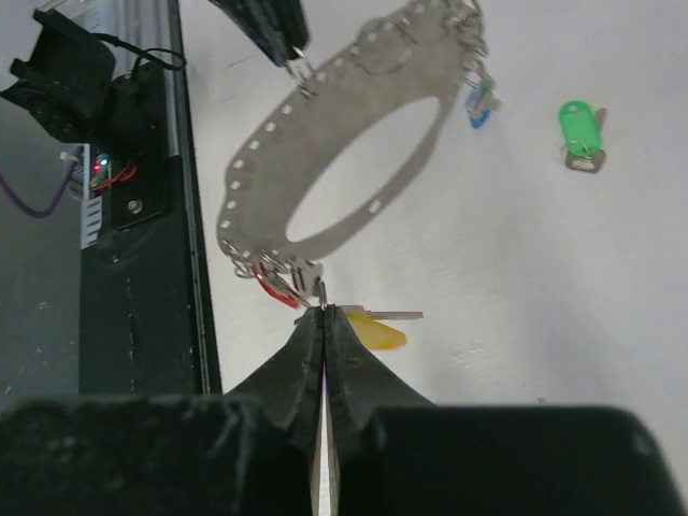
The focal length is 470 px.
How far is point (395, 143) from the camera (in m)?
0.40
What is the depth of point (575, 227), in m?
0.33
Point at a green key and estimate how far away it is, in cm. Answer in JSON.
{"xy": [576, 113], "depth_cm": 33.8}
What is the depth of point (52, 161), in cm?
55.2
